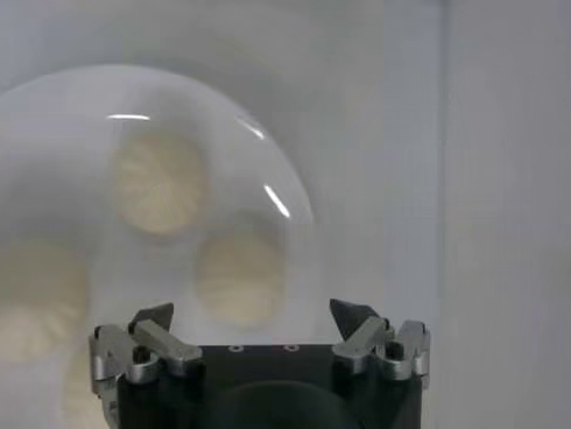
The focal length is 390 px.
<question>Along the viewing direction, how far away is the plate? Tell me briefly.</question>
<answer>10.6 inches, roughly.</answer>
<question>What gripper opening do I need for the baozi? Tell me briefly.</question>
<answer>Just about 2.9 inches.</answer>
